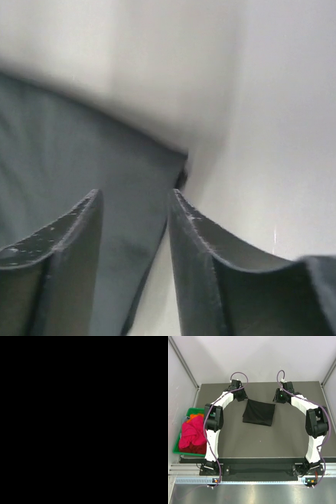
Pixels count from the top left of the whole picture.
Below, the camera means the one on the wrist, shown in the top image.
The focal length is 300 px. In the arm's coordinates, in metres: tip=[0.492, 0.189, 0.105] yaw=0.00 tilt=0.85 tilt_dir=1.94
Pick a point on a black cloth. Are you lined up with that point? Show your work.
Black cloth: at (36, 144)
Going straight down, the gripper lands at: (177, 172)
Error right in the picture ~ -0.127 m
Error up in the picture ~ 0.017 m
Picture right, in the arm's axes = (cos(yaw), sin(yaw)) = (cos(0.00), sin(0.00)) = (1.000, 0.000)
Picture up, in the arm's axes = (-sin(yaw), cos(yaw)) = (0.000, 1.000)
Move = error right * picture right + error up * picture up = -0.127 * (1.000, 0.000) + 0.017 * (0.000, 1.000) = (-0.127, 0.017) m
New position = tip + move = (0.492, 0.189) + (-0.127, 0.017) = (0.365, 0.206) m
Length of the move = sqrt((-0.127)**2 + 0.017**2) = 0.128 m
Lined up (within 0.02 m)? 0.128 >= 0.02, so no
